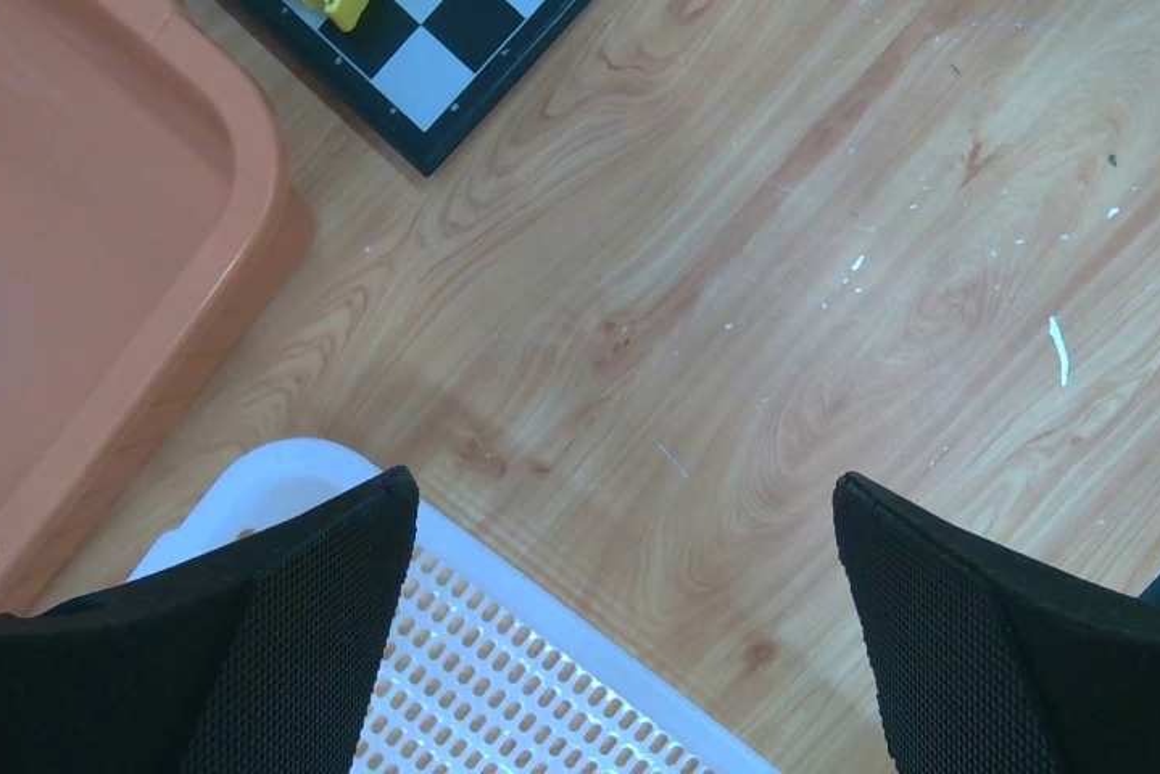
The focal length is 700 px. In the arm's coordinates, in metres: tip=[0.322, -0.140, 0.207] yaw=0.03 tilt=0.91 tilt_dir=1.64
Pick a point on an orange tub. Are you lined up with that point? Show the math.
Orange tub: at (123, 218)
Where the gripper would land, going straight down: (649, 446)
Gap right in the image: about -0.267 m
Gap up in the image: about 0.109 m
Image right, in the arm's axes = (cos(yaw), sin(yaw)) = (cos(0.03), sin(0.03)) = (1.000, 0.030)
Image up, in the arm's axes = (-sin(yaw), cos(yaw)) = (-0.030, 1.000)
Move = gap right * image right + gap up * image up = -0.267 * (1.000, 0.030) + 0.109 * (-0.030, 1.000) = (-0.270, 0.101) m
New position = tip + move = (0.322, -0.140) + (-0.270, 0.101) = (0.052, -0.039) m
Length of the move = sqrt((-0.270)^2 + 0.101^2) = 0.288 m
Lined up (within 0.02 m)? 0.288 >= 0.02, so no
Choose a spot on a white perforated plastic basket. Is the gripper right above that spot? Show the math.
White perforated plastic basket: at (511, 692)
Where the gripper would land, going straight down: (649, 446)
Gap right in the image: about -0.065 m
Gap up in the image: about -0.122 m
Image right, in the arm's axes = (cos(yaw), sin(yaw)) = (cos(0.03), sin(0.03)) = (1.000, 0.030)
Image up, in the arm's axes = (-sin(yaw), cos(yaw)) = (-0.030, 1.000)
Move = gap right * image right + gap up * image up = -0.065 * (1.000, 0.030) + (-0.122) * (-0.030, 1.000) = (-0.061, -0.124) m
New position = tip + move = (0.322, -0.140) + (-0.061, -0.124) = (0.261, -0.264) m
Length of the move = sqrt((-0.061)^2 + (-0.124)^2) = 0.138 m
Lined up (within 0.02 m)? 0.138 >= 0.02, so no
